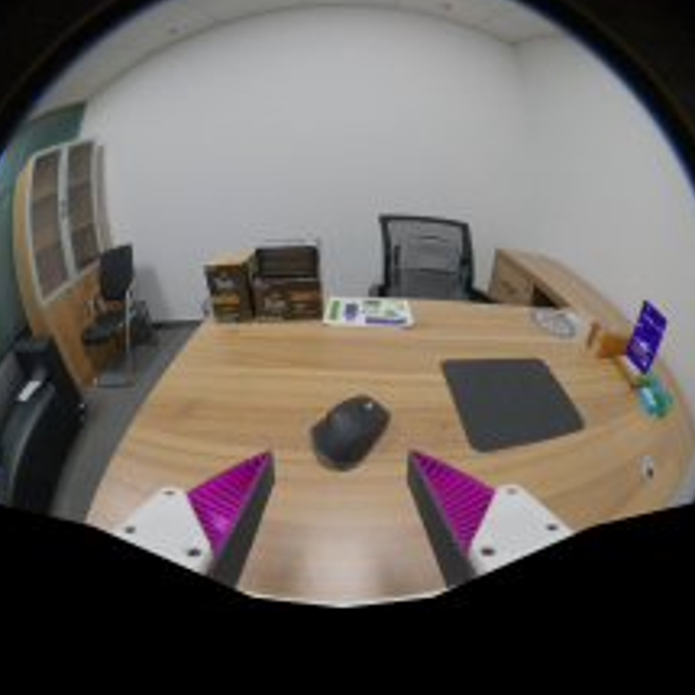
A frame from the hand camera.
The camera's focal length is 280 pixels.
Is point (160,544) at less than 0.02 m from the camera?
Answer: No.
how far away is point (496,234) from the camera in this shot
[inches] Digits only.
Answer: 63.5
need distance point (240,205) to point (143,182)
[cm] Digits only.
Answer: 90.9
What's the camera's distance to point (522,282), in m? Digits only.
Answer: 1.124
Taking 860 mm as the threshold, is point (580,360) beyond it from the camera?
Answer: No.
